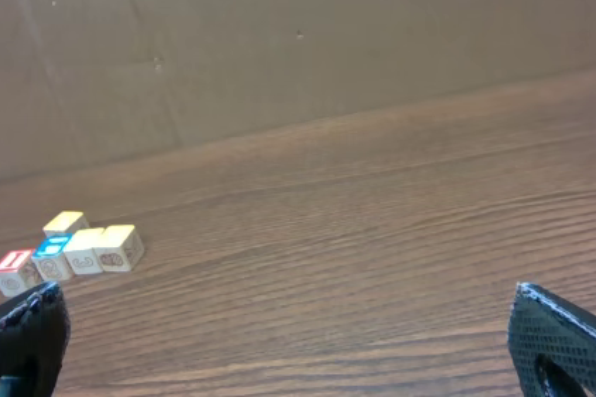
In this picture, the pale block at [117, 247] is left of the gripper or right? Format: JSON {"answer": "left"}
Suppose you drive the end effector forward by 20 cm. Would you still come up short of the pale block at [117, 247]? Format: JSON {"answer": true}
